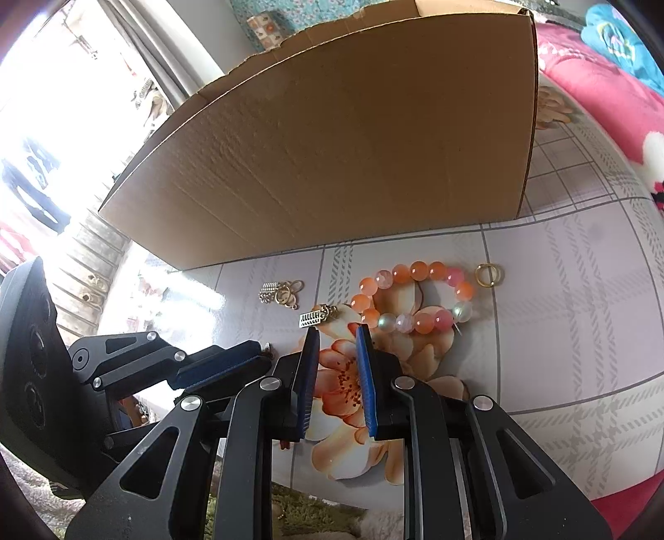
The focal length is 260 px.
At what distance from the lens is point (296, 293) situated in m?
0.18

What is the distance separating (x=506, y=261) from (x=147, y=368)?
0.21 metres

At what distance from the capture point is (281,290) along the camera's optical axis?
190 mm

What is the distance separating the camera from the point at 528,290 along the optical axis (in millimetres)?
118

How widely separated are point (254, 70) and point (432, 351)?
12.05 inches

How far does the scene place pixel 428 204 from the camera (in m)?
0.14

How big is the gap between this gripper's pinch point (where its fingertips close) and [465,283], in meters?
0.08

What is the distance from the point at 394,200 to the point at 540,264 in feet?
0.33

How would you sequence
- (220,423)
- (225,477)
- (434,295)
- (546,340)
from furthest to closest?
(434,295), (546,340), (220,423), (225,477)

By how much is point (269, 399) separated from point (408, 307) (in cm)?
9.6

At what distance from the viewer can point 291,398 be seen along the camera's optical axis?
0.08 m

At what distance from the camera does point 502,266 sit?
0.430 feet

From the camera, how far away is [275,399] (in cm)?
7.5

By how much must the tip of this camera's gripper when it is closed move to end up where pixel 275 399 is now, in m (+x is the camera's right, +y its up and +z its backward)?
(-0.022, -0.005, 0.054)

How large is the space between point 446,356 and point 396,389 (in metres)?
0.06

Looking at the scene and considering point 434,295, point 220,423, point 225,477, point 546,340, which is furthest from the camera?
point 434,295

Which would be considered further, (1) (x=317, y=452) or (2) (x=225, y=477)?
(1) (x=317, y=452)

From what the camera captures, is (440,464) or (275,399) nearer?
(440,464)

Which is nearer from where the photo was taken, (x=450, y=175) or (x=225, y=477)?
(x=225, y=477)

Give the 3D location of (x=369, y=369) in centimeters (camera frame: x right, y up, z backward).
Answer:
(1.1, -3.5, -8.9)

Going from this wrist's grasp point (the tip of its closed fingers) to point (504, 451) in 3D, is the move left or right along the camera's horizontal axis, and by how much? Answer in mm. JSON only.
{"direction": "right", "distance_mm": 45}

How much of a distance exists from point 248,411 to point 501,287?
14.0 cm

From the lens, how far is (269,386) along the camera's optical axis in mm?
77

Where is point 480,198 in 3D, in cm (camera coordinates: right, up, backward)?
(8.1, 4.3, -12.7)

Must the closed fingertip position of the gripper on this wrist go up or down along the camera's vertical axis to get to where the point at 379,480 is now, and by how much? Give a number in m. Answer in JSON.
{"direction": "down", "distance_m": 0.074}

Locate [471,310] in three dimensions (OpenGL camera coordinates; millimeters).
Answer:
(74, -21, -128)

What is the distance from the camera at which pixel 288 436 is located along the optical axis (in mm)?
67
